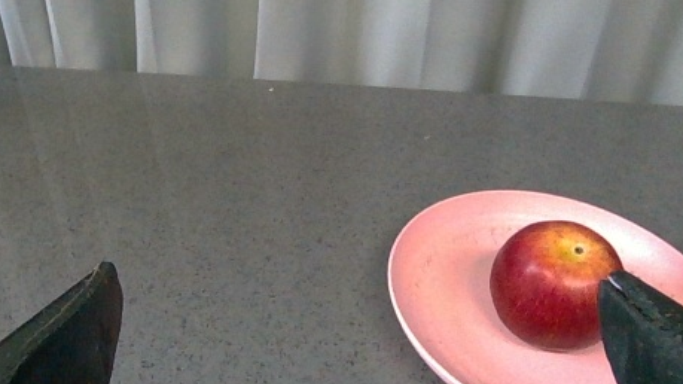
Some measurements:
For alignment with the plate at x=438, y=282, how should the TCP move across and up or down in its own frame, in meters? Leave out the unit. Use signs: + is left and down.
[-0.094, 0.224]
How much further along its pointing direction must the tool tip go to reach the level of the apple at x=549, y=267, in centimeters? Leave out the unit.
19.7
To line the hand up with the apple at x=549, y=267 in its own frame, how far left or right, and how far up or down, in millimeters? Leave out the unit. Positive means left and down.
[-141, 161]
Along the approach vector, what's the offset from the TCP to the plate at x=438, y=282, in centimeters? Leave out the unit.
25.7
